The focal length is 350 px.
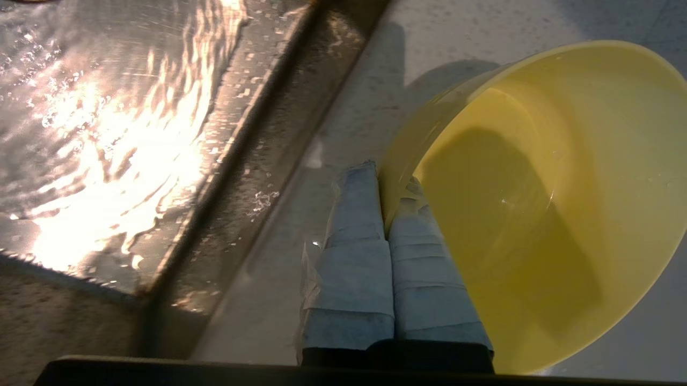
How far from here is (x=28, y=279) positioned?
1.027 ft

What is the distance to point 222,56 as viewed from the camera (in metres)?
0.349

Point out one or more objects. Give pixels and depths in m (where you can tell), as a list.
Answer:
- bowl [536,203]
- counter [344,107]: 0.186 m

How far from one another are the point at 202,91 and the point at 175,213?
0.414 feet

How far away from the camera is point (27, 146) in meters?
0.304

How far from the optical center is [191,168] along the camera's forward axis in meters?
0.352

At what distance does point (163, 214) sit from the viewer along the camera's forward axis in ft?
1.144

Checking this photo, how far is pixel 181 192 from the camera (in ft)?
1.155

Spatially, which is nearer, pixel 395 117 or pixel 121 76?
pixel 395 117

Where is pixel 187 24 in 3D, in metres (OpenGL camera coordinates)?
(-0.156, 0.167, -0.334)

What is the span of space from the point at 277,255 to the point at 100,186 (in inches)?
9.53

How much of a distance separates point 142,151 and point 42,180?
0.286 ft

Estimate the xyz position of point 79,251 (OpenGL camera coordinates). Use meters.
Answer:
(-0.256, -0.053, -0.327)

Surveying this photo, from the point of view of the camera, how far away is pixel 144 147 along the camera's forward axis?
1.099 ft

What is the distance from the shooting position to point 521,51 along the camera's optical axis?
20.7 centimetres

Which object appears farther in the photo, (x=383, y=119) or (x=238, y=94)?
(x=238, y=94)

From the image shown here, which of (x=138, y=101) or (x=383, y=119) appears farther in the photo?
(x=138, y=101)

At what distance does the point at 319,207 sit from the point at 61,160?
10.99 inches
